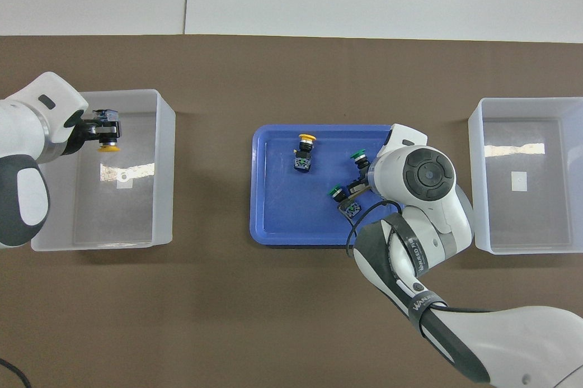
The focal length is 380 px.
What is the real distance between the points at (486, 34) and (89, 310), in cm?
110.4
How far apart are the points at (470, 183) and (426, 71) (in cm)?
28.8
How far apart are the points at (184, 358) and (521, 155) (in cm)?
87.4
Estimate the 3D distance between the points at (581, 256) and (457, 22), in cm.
61.7
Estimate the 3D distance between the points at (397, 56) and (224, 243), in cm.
59.7
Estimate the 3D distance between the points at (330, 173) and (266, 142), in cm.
16.5
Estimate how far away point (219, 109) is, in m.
0.899
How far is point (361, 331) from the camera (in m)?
0.843
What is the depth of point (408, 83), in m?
0.922
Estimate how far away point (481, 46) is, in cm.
93.0
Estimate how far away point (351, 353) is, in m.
0.829
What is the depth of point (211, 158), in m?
0.888
